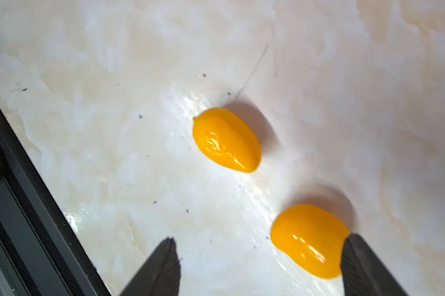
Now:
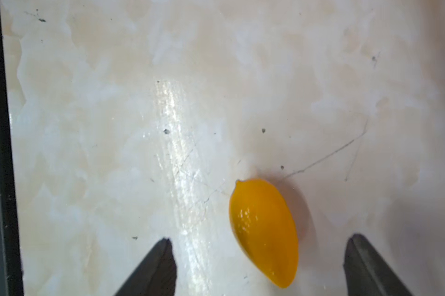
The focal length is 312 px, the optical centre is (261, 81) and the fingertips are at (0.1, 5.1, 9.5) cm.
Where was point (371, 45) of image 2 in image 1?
out of view
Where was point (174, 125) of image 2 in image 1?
[143, 108]
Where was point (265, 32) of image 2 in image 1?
[172, 3]
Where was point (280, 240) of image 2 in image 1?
[242, 144]
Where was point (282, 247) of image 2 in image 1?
[246, 149]
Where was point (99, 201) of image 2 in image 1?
[120, 191]
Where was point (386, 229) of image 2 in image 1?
[319, 93]
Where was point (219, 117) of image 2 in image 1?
[170, 84]
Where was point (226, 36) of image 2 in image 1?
[148, 23]
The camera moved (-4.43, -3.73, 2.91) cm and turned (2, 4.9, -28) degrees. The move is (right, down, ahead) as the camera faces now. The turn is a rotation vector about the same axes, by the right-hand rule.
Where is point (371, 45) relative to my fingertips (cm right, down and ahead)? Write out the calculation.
Match in image 1: out of view, so can't triangulate
Depth ~ 14.4 cm
Right of the camera = (x - centre x) * depth / focal length = (371 - 261) * 14.4 / 312 = 5.1 cm
Down from the camera = (y - centre y) * depth / focal length = (45 - 81) * 14.4 / 312 = -1.7 cm
From the fingertips = (right, down, depth) - fingertips = (5.1, -1.7, 14.4) - (0.1, 5.1, 9.5) = (5.0, -6.8, 4.9) cm
Would closing now pinch that exact spot? no
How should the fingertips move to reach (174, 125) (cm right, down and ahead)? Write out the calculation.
Match in image 1: (143, 108)
Lens distortion: small
Without the rotation = (143, 108) rotated by (-2, -4.9, 28) degrees = (111, 52)
Shift in y = 52 - 125 = -73 px
Pixels from centre = 52 - 81 = -29 px
Depth = (focal length * move down - pixels from centre * move ahead) / shift = (312 * (-3.73) - (-29) * 2.91) / (-73) = (-1163.76 - (-84.39)) / (-73) = -1079.37 / (-73) = 14.8 cm
Right of the camera ~ -4.1 cm
Down from the camera ~ 1.9 cm
From the fingertips = (right, down, depth) - fingertips = (-4.1, 1.9, 14.8) - (0.1, 5.1, 9.5) = (-4.2, -3.2, 5.3) cm
Would closing now pinch that exact spot? no
